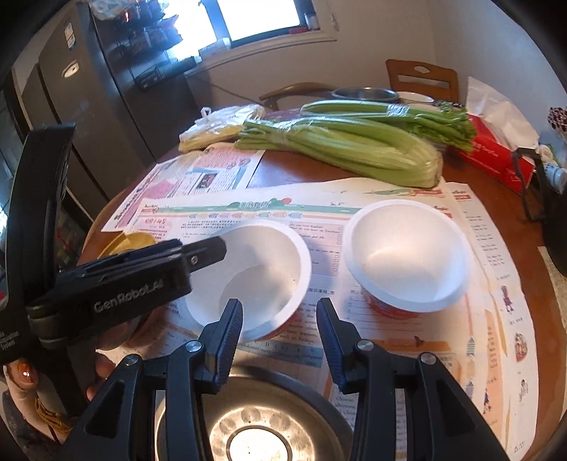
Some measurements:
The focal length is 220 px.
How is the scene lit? Daylight comes in through a bright, overexposed window at the back.
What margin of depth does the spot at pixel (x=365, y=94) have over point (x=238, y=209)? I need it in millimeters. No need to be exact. 122 millimetres.
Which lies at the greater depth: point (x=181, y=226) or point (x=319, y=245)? Point (x=181, y=226).
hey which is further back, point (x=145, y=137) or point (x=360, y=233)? Point (x=145, y=137).
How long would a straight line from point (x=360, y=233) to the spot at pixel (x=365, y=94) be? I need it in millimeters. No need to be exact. 474 millimetres.
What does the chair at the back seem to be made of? Brown wood
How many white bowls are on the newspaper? There are two white bowls.
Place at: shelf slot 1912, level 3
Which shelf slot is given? Slot 1912
